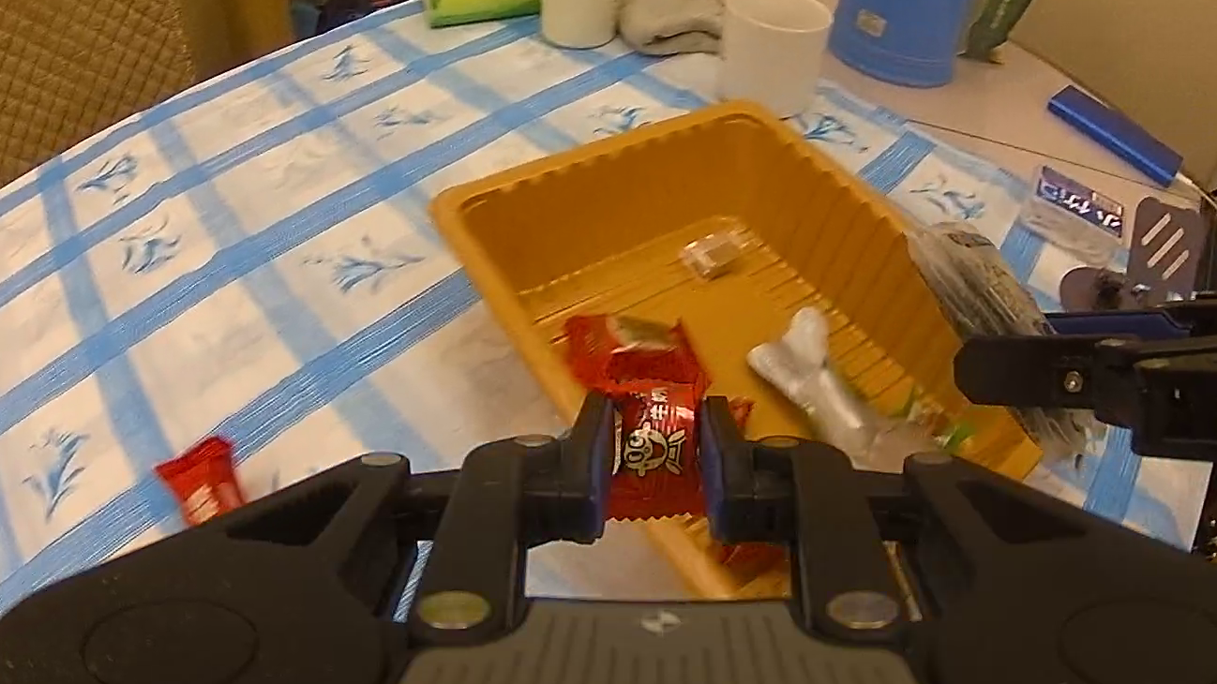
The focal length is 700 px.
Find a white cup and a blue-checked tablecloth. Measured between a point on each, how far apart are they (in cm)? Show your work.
White cup: pixel (772, 48), depth ~ 49.5 cm
Blue-checked tablecloth: pixel (209, 229), depth ~ 39.6 cm
Gap in the image plane ~ 40.4 cm
Depth gap = 49.5 - 39.6 = 9.9 cm
Distance = sqrt(gap in the image plane**2 + depth gap**2) = sqrt(40.4**2 + 9.9**2) = 41.6 cm
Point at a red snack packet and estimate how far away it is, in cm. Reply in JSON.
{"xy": [652, 460], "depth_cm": 14.0}
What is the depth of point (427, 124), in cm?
50.0
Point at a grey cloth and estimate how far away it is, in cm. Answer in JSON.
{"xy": [668, 8], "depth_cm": 61.6}
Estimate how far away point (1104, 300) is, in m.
0.41
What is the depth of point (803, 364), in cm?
33.5
